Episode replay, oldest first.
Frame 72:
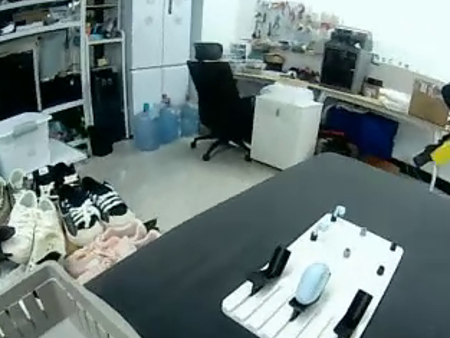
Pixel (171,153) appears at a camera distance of 9.9 ft.
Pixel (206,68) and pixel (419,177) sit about 7.9 ft from each other.
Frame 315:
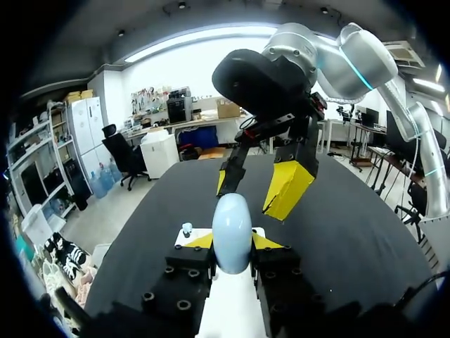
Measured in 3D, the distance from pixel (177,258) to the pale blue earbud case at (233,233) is 0.1 ft.
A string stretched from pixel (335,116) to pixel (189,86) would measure 10.0 ft.
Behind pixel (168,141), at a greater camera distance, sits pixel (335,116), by 1.4 ft.
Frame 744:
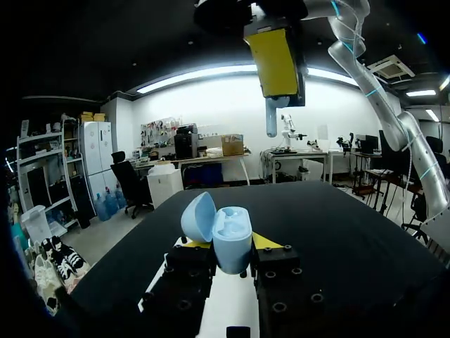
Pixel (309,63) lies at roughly 6.9 ft from the camera.
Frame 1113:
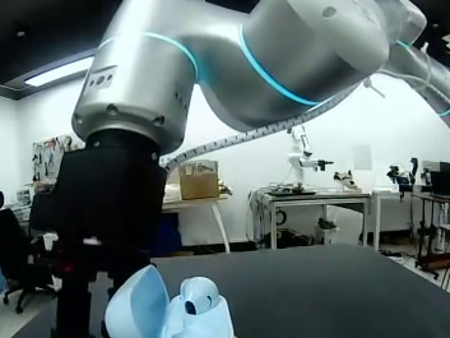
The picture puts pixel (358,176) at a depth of 8.5 ft.
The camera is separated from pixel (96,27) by 8.4 ft.
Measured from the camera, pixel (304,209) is 10.1 ft away.
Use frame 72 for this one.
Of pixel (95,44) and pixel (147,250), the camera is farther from pixel (95,44).
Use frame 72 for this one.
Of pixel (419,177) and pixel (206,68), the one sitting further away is pixel (419,177).
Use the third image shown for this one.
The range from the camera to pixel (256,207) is 1.4 ft.
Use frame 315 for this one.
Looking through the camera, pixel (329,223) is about 0.8 ft away.
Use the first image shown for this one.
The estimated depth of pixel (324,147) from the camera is 9.0 ft.
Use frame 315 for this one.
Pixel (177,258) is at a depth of 0.2 ft.
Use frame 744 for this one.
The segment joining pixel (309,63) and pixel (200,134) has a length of 9.3 ft.
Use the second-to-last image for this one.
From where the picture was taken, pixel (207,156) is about 8.4 ft away.
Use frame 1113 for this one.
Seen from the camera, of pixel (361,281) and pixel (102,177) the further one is pixel (361,281).
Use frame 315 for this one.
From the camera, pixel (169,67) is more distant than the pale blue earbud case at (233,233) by 7.2 ft.
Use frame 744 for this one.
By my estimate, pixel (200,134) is 9.8 ft from the camera.
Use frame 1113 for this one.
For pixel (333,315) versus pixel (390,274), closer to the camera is pixel (333,315).
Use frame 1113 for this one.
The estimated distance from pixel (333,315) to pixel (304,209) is 9.5 ft.
